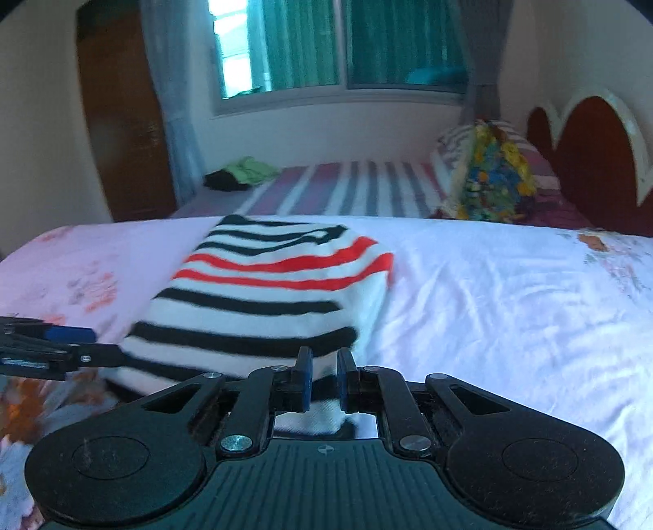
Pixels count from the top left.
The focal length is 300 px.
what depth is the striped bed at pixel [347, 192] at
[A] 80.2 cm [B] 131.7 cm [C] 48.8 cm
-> B
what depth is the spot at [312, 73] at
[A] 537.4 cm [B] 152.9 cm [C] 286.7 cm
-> B
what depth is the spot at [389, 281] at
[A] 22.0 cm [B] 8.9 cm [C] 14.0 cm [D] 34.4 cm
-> D
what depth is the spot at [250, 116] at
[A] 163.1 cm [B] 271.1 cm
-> A
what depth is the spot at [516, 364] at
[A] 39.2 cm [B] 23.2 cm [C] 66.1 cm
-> B
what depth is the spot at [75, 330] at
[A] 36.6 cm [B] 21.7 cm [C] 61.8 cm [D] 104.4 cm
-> B
